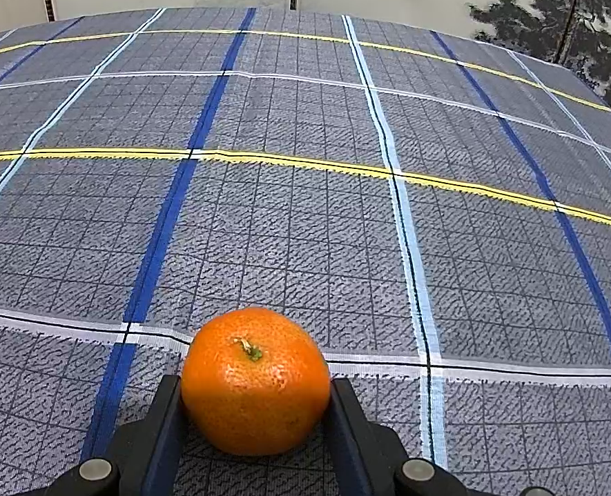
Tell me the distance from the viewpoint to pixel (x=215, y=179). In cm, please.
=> 19.5 centimetres
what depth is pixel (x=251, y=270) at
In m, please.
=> 0.158 metres
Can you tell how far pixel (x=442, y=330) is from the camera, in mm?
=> 148 millimetres
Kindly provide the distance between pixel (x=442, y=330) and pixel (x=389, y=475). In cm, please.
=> 8.2 centimetres
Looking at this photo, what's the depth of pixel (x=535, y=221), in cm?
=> 20.4 centimetres
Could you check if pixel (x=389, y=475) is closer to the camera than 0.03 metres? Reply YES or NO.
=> NO
